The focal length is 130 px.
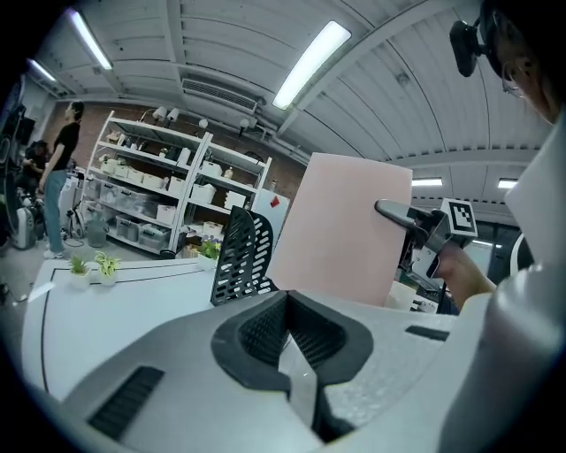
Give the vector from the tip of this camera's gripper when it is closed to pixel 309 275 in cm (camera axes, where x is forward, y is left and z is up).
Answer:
(14.5, -3.9, -4.6)

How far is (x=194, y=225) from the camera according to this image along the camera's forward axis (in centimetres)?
192.1

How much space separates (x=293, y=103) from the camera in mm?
1669

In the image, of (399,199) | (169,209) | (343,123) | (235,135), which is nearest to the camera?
(399,199)

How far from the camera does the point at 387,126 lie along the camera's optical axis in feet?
4.819

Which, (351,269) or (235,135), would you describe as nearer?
(351,269)

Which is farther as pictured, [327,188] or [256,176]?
[256,176]

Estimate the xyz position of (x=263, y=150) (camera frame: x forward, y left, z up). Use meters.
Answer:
(2.663, 0.462, 1.627)

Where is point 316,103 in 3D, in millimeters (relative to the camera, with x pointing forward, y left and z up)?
(1617, -477, 1886)

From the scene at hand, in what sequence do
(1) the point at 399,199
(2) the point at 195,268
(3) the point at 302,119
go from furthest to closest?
(3) the point at 302,119 > (2) the point at 195,268 > (1) the point at 399,199

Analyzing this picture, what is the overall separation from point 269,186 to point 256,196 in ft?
2.965

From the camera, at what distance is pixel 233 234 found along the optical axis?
0.354 m

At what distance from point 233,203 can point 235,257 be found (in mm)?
1781

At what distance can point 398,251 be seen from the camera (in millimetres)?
203

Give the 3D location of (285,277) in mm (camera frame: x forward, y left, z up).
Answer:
(276, 0, -111)

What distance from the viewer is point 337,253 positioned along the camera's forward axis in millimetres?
245

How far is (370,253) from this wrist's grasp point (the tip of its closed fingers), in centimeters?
18.9

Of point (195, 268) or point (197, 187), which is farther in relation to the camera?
point (197, 187)

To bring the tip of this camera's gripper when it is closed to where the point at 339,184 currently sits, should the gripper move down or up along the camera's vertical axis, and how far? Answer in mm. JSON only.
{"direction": "up", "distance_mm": 143}

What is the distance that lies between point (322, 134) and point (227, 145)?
1.911 metres

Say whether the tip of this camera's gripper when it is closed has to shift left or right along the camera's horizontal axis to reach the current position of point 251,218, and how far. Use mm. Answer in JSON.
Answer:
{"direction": "left", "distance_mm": 92}

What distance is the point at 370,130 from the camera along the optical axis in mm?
1724

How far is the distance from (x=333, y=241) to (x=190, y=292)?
47.8cm

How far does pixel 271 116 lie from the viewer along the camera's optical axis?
2139 mm

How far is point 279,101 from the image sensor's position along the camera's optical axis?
1.344 m

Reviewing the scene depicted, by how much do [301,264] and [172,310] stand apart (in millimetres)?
377

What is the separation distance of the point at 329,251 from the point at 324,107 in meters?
2.405
